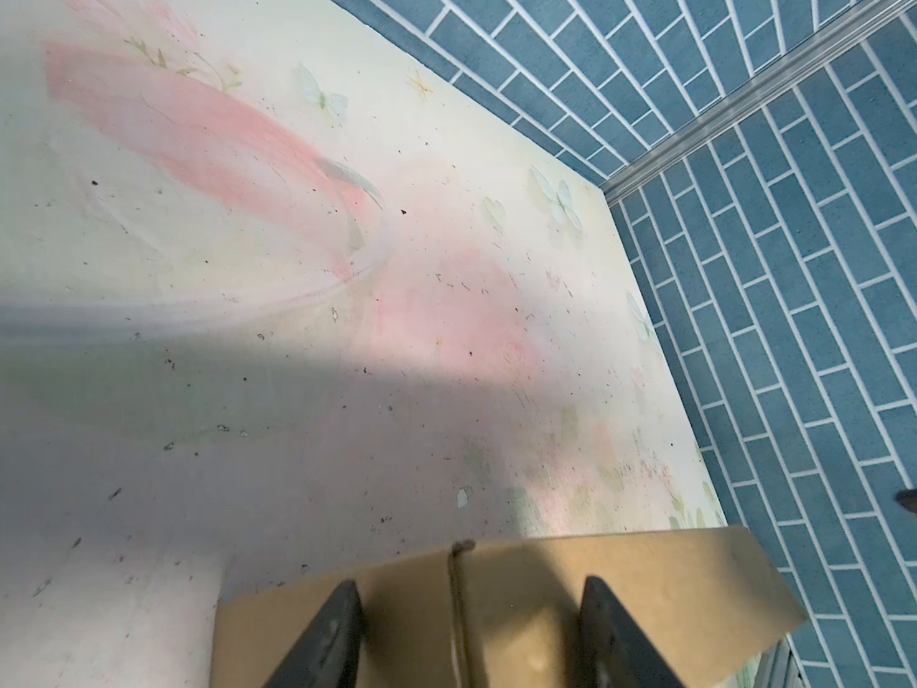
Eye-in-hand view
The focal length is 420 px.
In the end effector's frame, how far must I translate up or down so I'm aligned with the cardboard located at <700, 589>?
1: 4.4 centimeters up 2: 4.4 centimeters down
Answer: 2
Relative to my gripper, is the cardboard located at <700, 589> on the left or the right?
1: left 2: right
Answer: 2
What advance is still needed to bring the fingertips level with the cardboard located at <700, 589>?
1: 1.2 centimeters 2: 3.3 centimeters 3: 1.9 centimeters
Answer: 2
